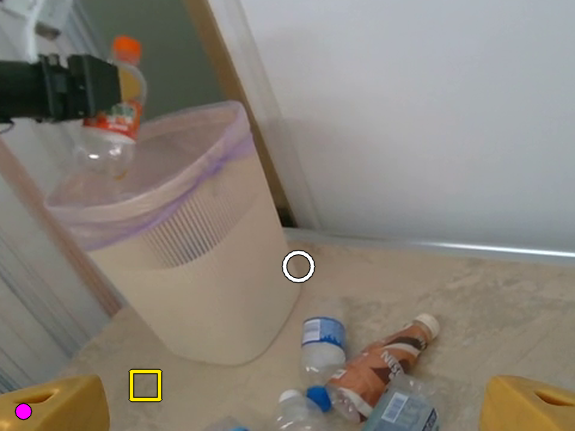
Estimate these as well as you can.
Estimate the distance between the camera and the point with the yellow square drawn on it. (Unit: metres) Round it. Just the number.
0.70
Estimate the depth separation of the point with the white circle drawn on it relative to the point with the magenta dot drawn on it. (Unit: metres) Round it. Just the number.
0.74
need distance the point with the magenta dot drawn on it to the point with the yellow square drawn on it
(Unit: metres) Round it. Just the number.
0.68
